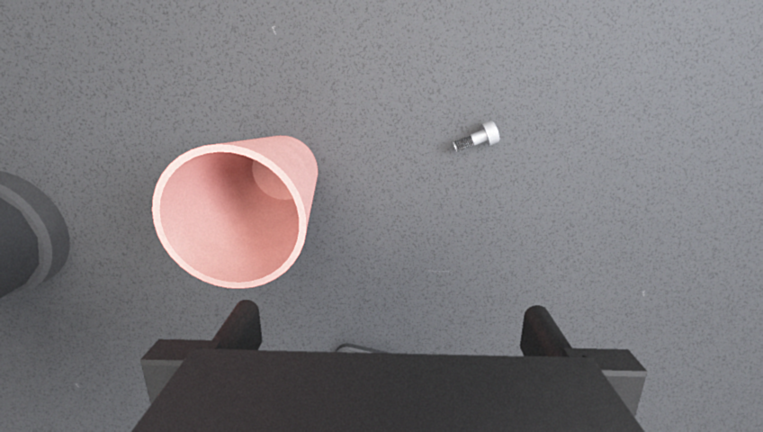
the bolt at (479, 137) distance from fingertips - 0.154 metres
the cup at (237, 209) side relative to gripper (left/right) - left
forward reach from fingertips to the cup at (237, 209) - 0.093 metres
